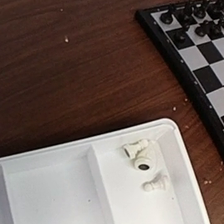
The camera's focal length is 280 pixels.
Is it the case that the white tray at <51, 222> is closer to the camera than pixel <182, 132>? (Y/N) Y
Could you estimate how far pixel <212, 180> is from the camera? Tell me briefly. From the lens, pixel <212, 180> is about 29.5 centimetres away.
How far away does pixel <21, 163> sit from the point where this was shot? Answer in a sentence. Relative to the camera, pixel <21, 163> sits at a depth of 23.0 centimetres.
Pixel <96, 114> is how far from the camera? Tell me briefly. The camera depth at pixel <96, 114> is 29.7 centimetres.
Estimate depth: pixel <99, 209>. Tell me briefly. The distance from the camera to pixel <99, 209> is 25.2 centimetres.
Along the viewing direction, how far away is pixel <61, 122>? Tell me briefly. Pixel <61, 122> appears at a camera distance of 28.4 centimetres.
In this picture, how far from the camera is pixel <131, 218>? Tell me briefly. Looking through the camera, pixel <131, 218> is about 25.4 centimetres away.
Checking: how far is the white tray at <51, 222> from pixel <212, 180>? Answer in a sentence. The straight-line distance between the white tray at <51, 222> and pixel <212, 180> is 17.9 centimetres.
